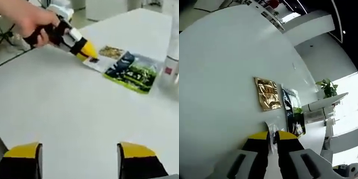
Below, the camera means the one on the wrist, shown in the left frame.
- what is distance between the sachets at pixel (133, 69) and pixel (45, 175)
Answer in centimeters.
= 31.6
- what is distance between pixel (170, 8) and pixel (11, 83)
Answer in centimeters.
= 224.4
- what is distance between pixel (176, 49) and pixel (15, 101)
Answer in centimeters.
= 34.7
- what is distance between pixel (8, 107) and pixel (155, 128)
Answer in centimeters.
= 28.9
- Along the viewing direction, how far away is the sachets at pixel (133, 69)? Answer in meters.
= 0.377
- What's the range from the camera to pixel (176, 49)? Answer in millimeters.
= 254
